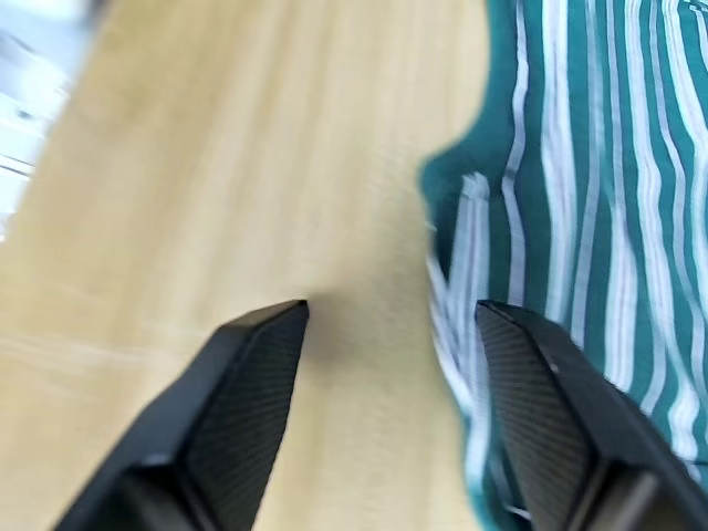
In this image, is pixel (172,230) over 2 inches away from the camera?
yes
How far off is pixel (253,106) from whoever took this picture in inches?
4.9 inches
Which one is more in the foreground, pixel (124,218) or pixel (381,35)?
pixel (124,218)
